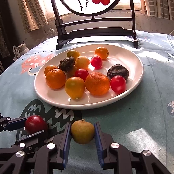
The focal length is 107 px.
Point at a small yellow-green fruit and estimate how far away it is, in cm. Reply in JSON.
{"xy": [83, 132], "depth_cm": 10.6}
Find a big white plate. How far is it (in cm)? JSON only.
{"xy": [135, 62], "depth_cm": 22.0}
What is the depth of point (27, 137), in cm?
12.3
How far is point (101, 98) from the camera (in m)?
0.186
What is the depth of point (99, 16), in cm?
79.9
